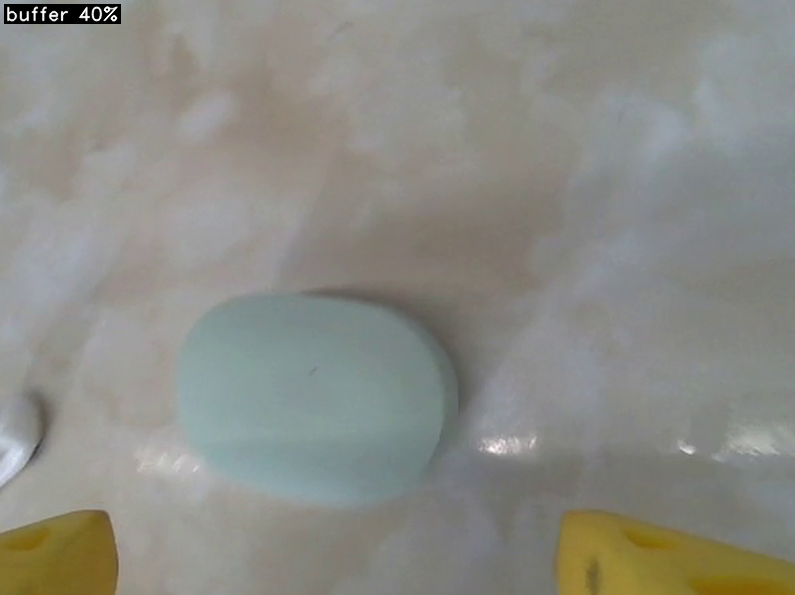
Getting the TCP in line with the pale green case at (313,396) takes 0.5 cm to the left and 0.3 cm up.
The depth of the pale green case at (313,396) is 12.0 cm.
